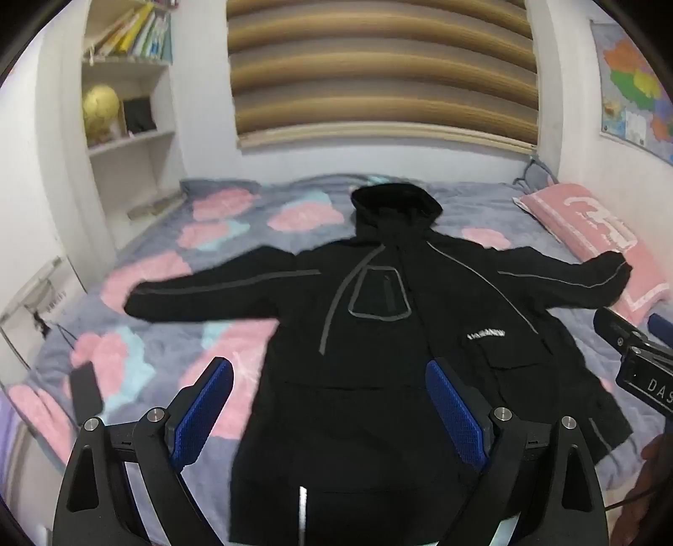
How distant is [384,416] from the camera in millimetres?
281

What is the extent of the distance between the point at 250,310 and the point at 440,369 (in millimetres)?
405

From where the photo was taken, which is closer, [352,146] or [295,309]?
[295,309]

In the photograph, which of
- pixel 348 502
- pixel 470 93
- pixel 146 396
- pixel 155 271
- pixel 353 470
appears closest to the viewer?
pixel 348 502

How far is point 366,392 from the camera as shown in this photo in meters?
0.31

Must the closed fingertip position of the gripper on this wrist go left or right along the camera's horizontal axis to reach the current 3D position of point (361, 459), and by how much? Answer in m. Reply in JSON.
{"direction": "right", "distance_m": 0.033}

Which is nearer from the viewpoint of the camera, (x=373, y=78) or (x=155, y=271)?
(x=155, y=271)

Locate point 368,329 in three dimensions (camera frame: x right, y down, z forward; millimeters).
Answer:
(59, 70, 408)

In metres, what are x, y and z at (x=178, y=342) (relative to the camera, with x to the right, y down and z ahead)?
(-0.280, 0.105, 0.412)

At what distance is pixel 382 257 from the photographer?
1.944 ft

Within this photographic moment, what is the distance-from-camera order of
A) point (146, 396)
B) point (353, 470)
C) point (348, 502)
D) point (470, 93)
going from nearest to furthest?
1. point (348, 502)
2. point (353, 470)
3. point (146, 396)
4. point (470, 93)

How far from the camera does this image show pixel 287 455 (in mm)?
240

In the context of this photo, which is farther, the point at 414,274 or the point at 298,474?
the point at 414,274

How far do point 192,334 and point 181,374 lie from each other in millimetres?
91

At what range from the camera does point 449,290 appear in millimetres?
479

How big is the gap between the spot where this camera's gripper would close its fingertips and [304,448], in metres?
0.19

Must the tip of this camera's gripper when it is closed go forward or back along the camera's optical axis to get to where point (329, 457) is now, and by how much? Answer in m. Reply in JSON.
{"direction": "forward", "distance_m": 0.109}

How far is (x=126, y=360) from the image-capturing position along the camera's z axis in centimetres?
36.7

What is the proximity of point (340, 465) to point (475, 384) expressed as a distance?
0.679 ft

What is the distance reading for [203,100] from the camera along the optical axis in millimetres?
840

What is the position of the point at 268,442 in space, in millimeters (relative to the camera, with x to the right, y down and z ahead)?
(-71, 178, 251)

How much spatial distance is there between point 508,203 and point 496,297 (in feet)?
2.27

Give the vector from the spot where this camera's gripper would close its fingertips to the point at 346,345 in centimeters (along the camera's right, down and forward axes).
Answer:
(2.3, 5.5, 25.1)

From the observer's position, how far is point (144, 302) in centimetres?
48.3

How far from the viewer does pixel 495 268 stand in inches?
20.70

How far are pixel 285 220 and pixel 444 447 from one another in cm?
74.7

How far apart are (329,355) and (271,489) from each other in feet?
0.67
